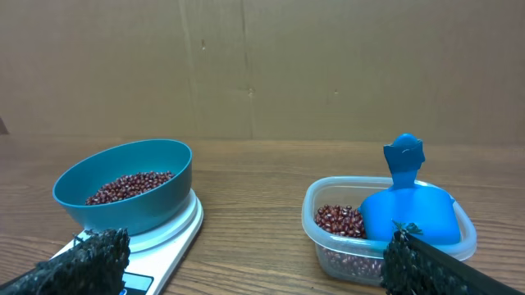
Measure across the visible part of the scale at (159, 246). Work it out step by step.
Physical size ≈ 5.7 cm
Edge pixels: (143, 232), (182, 259)
Size in pixels = √((182 − 143)² + (259 − 232)²) = 47 px
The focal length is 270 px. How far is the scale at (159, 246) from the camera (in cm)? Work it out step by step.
Distance from the camera = focal length × physical size ÷ size in pixels = 270 × 5.7 ÷ 47 = 32.7 cm
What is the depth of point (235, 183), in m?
0.479
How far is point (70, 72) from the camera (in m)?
0.699
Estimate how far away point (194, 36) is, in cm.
59.1
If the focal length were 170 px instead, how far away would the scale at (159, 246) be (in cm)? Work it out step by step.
Distance from the camera = focal length × physical size ÷ size in pixels = 170 × 5.7 ÷ 47 = 20.6 cm
